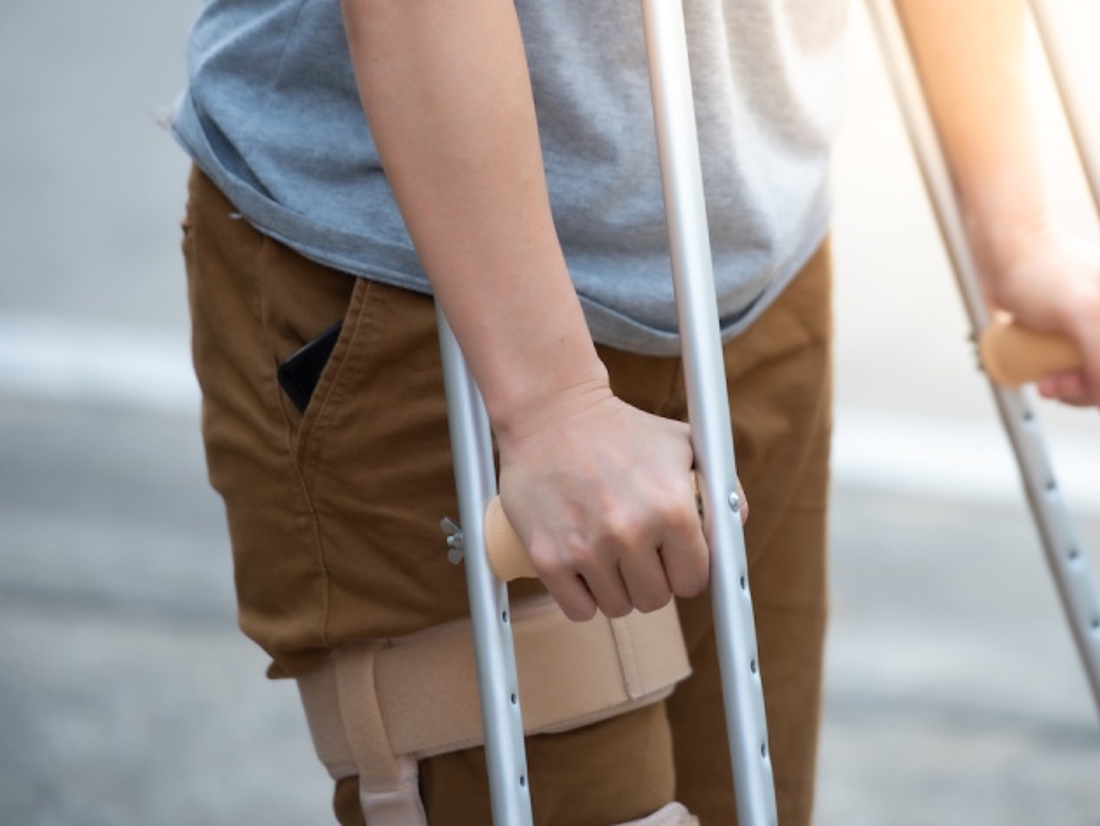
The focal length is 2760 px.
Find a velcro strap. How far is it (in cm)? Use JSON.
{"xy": [451, 694], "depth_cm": 138.3}
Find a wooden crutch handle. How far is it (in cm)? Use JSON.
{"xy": [512, 543], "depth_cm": 127.8}
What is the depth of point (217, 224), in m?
1.409
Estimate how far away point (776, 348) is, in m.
1.519
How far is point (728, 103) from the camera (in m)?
1.400
